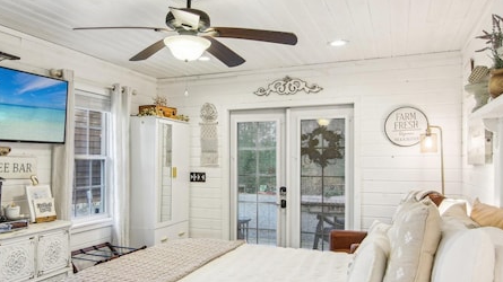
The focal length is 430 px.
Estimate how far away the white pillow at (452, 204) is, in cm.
294.9
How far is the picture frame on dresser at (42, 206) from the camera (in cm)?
361.9
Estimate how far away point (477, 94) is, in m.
2.244
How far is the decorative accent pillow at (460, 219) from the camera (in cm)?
218.2
